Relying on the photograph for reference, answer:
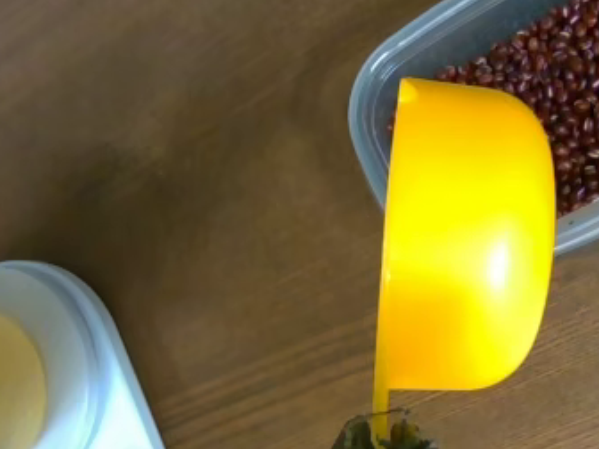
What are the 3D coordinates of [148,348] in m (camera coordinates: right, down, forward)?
(-0.093, 0.078, 0.380)

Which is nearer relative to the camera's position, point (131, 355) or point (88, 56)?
point (131, 355)

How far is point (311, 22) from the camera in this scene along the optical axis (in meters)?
0.363

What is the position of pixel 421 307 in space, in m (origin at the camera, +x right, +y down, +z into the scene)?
(0.021, 0.014, 0.095)

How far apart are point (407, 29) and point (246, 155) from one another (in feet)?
0.470

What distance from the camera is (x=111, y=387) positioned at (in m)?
0.359

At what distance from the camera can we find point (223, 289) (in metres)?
0.364

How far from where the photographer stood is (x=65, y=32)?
0.437m

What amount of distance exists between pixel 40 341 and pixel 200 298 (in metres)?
0.093

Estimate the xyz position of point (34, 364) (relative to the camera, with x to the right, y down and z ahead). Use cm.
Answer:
(-14.7, 7.9, 34.8)

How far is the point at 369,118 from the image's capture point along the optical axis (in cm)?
26.4

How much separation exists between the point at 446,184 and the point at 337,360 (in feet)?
0.823

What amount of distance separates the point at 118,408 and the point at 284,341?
0.105m

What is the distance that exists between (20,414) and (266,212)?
170 millimetres

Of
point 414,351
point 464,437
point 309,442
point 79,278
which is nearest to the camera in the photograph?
point 414,351

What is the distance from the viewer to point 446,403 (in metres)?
0.304

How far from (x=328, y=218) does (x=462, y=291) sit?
9.86 inches

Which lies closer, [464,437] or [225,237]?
[464,437]

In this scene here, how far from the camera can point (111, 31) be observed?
1.384 ft

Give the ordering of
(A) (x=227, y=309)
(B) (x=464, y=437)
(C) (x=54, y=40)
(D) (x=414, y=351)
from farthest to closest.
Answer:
(C) (x=54, y=40), (A) (x=227, y=309), (B) (x=464, y=437), (D) (x=414, y=351)

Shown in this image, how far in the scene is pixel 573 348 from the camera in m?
0.282

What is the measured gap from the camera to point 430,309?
95 mm

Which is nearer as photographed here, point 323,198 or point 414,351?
point 414,351
